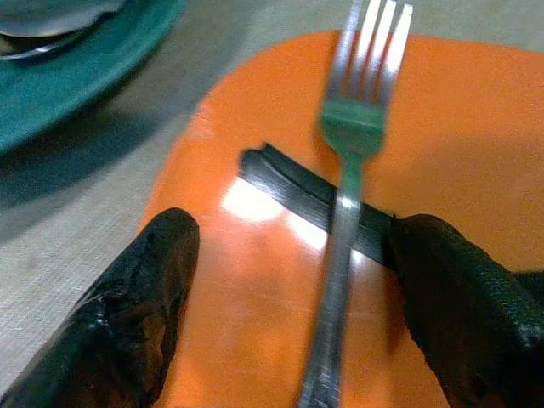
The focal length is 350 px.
[request] At which pixel can you see a black strip, and how far away, in millimetres?
[reply] x=297, y=198, 109 millimetres
[request] Can you see the silver fork?
[reply] yes
